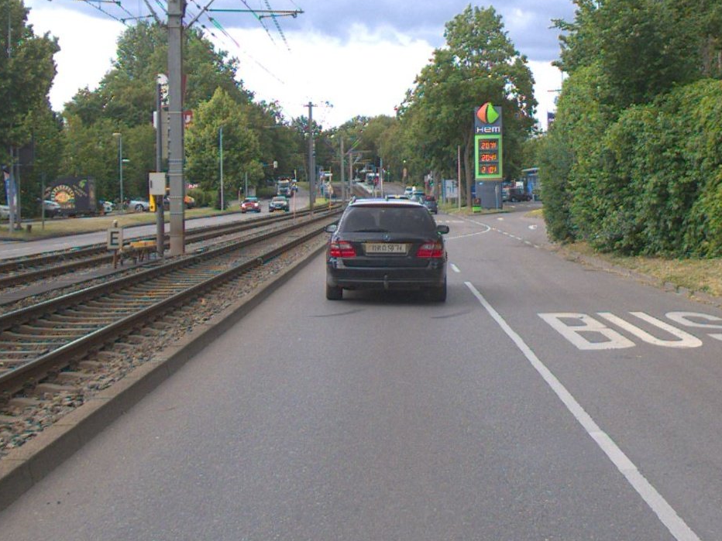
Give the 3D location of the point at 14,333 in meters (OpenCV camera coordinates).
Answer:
(-3.84, 0.65, 14.17)

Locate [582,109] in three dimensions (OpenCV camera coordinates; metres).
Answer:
(5.81, -4.02, 32.41)

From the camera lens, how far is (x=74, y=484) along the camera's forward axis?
6813 millimetres

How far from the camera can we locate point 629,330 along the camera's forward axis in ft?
47.2

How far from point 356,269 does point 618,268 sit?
10.1 m

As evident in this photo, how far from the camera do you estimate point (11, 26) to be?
178 ft

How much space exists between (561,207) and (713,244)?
12220 millimetres

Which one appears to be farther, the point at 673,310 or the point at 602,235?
the point at 602,235

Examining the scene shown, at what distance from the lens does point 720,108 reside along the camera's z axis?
22.9 metres

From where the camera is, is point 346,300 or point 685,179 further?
point 685,179

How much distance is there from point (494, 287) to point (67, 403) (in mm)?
13610

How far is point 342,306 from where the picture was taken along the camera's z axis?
17.8 metres

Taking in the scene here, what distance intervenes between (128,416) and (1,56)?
4865 cm

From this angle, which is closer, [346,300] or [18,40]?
[346,300]

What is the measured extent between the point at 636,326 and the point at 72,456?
8.94 meters

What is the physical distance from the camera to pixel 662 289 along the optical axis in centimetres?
2059

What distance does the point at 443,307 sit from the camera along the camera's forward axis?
17842mm

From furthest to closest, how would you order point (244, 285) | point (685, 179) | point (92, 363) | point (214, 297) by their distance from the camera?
point (685, 179), point (244, 285), point (214, 297), point (92, 363)

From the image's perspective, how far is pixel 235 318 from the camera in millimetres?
15059

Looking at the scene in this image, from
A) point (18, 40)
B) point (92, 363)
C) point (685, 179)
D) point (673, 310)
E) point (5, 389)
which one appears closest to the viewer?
point (5, 389)

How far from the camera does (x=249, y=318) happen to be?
15.8 meters

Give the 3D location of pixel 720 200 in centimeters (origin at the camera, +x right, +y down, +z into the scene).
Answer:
(673, -125, 2310)

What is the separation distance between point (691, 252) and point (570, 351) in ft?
44.6
